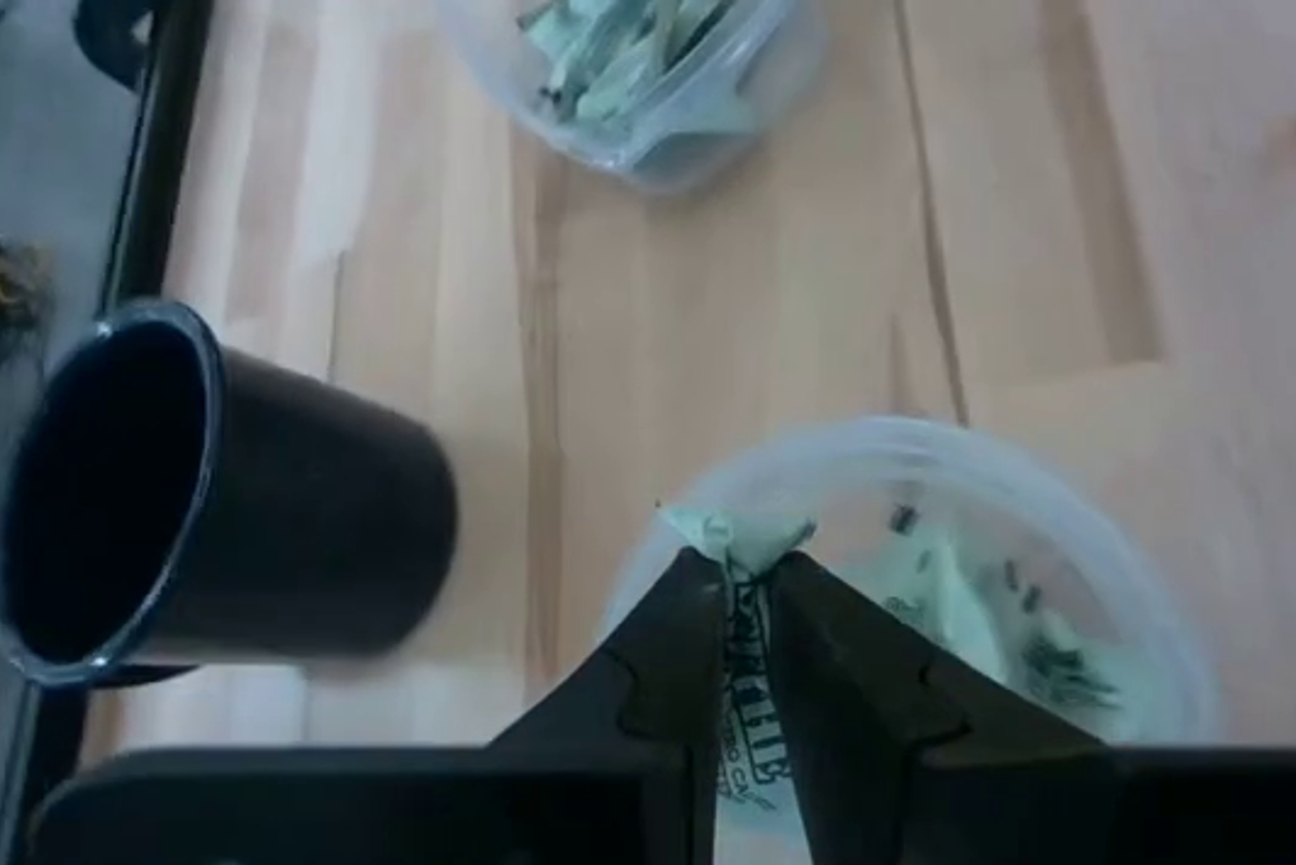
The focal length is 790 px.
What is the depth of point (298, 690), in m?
0.273
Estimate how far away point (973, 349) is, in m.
0.193
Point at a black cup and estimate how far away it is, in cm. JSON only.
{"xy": [225, 527], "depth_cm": 18.4}
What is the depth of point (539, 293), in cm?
26.6
